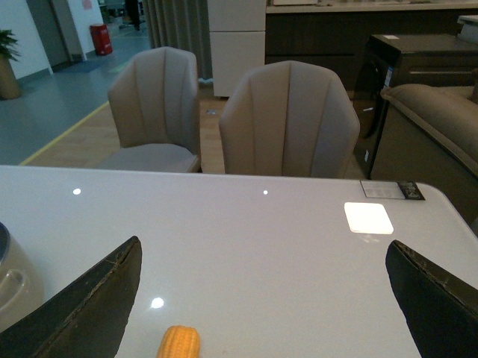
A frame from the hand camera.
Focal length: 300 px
Looking at the image, does the pot at pixel column 11, row 290 sit to the right of the end effector? Write 1 for yes and 0 for no. 0
If we only count the gripper's forward direction, how far is the corn at pixel column 179, row 343 from the fingertips? Use a full sentence. Depth-wise, along the approach, the corn at pixel column 179, row 343 lies in front of the fingers by 14.3 cm.
Aligning with the corn at pixel column 179, row 343. Lateral correction? Vertical correction? Use a full sentence. Getting the TCP in line with the corn at pixel column 179, row 343 takes 8.3 cm left and 29.1 cm down.
In the tool frame, what's the up-or-down component of the offset to the pot at pixel column 11, row 290 from the tool axis? Use a full sentence. In the end effector frame, the vertical misalignment between the approach axis and the pot at pixel column 11, row 290 is 23.9 cm down.
How much more forward travel do the fingers need to be level with the pot at pixel column 11, row 290? Use a full sentence. Looking down the gripper's axis, the fingertips are behind the pot at pixel column 11, row 290 by 18.0 cm.
